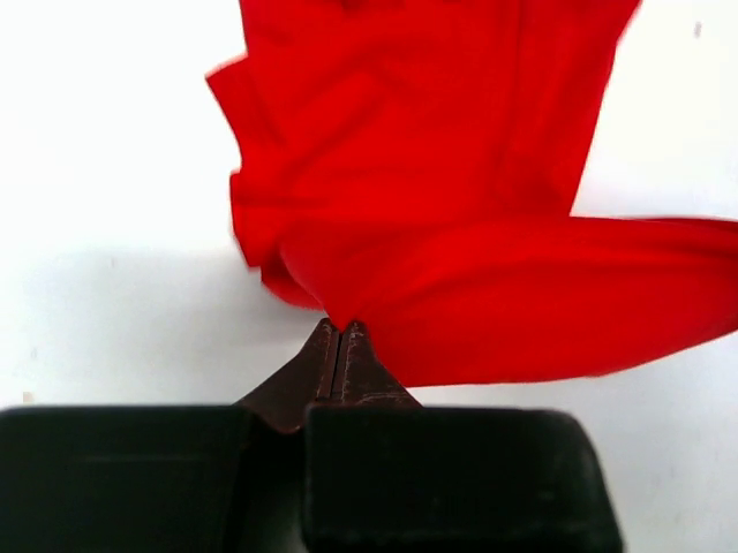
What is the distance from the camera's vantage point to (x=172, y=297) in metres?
0.29

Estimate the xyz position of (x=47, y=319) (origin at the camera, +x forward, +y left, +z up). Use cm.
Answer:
(27.5, 19.2, -2.4)

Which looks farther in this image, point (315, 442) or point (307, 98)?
point (307, 98)

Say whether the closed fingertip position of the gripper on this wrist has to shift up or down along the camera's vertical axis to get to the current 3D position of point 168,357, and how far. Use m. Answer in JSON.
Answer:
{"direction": "down", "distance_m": 0.034}

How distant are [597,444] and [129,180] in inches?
16.40

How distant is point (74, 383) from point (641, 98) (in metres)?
0.44

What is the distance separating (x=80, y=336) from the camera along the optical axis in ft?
0.92

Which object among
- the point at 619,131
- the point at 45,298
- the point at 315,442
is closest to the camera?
the point at 315,442

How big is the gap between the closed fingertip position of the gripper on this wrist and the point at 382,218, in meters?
0.15

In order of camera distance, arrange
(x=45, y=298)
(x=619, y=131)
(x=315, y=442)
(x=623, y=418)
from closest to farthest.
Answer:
(x=315, y=442) → (x=45, y=298) → (x=619, y=131) → (x=623, y=418)

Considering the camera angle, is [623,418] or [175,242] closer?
[175,242]

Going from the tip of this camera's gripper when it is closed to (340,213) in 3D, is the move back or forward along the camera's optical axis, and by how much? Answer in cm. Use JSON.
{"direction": "forward", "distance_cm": 13.9}

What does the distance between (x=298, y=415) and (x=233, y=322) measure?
0.24m

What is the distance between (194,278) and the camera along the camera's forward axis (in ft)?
0.95

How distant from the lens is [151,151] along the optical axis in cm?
26.9

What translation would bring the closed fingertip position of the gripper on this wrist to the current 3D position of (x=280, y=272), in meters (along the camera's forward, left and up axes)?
(0.144, 0.046, 0.022)

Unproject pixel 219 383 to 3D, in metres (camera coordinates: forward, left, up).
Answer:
(0.306, 0.095, -0.069)

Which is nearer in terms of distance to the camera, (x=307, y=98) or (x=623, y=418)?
(x=307, y=98)

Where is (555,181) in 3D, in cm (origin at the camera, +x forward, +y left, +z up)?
(31.5, -13.6, 7.0)

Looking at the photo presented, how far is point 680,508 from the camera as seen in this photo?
426mm

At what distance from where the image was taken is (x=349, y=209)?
289 mm

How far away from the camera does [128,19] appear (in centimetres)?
25.3

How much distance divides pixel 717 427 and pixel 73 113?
57.1 cm

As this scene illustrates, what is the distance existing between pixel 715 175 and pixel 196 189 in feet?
1.30

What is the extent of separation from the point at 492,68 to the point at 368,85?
84 mm

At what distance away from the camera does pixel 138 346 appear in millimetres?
290

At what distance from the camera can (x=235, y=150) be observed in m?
0.28
